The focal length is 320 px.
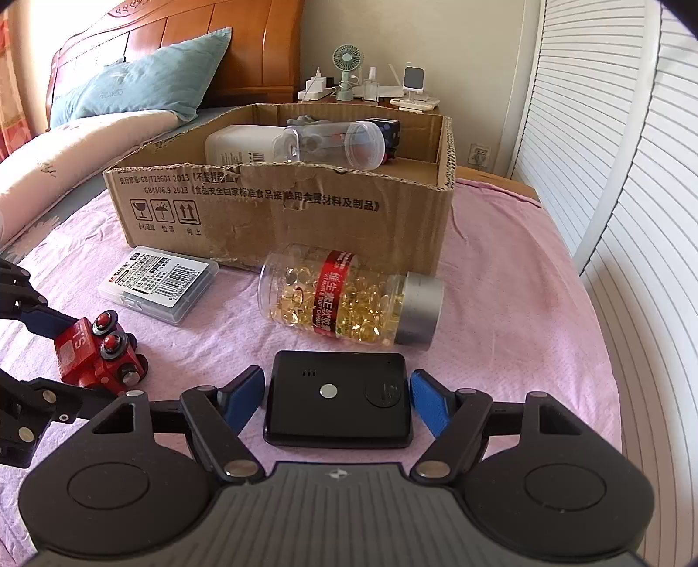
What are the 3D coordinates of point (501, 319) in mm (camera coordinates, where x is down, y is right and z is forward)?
(14, 108, 195)

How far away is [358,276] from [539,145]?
1027 mm

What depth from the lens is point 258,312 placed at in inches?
7.83

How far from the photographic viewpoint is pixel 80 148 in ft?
1.76

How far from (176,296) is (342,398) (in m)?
0.13

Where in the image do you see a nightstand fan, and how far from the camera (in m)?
(348, 59), 0.873 m

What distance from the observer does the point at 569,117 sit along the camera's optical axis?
58.5 centimetres

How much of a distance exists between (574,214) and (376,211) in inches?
27.01

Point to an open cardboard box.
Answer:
[284, 218]

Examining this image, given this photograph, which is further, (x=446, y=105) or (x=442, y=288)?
(x=446, y=105)

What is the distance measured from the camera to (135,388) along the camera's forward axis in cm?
15.3

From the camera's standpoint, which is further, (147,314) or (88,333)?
(147,314)

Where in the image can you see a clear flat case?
(159, 284)

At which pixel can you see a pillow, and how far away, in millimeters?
[144, 79], 785 millimeters

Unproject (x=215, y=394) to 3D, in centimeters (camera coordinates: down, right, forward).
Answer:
(3.2, -4.0, 9.9)

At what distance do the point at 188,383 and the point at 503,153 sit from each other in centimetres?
134.9

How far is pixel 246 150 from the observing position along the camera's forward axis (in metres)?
0.29

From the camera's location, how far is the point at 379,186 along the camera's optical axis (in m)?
0.15

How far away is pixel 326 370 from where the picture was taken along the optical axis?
15.2cm

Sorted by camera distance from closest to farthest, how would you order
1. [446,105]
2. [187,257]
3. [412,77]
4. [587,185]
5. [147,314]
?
[147,314], [187,257], [587,185], [412,77], [446,105]

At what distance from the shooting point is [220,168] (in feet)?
0.56
